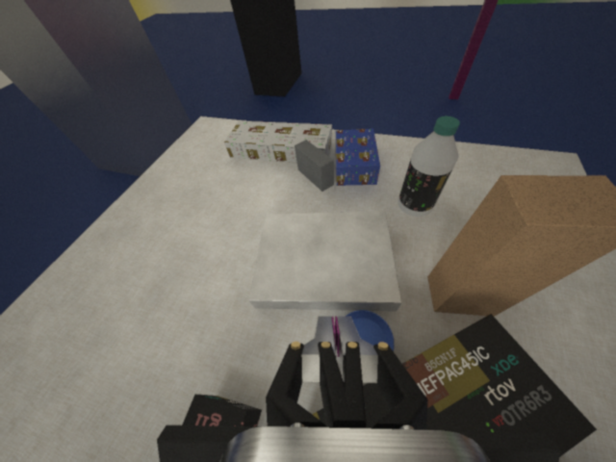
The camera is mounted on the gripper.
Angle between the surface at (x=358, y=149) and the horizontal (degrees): 0
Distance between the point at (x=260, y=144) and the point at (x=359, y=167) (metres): 0.24
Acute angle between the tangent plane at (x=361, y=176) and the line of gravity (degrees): 0
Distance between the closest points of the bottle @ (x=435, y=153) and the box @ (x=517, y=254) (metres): 0.13
